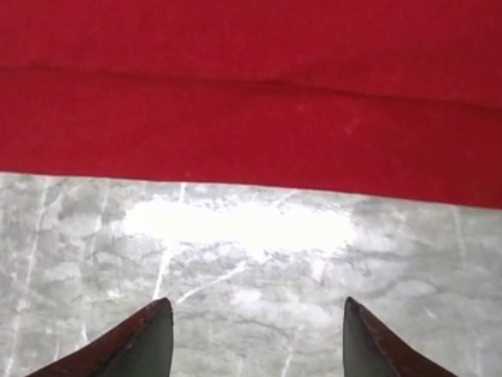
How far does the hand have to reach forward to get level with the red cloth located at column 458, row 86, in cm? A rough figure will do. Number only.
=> 9
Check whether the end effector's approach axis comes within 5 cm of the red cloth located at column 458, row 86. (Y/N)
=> N
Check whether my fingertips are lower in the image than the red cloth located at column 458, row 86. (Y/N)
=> Y
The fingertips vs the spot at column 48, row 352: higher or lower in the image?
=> higher
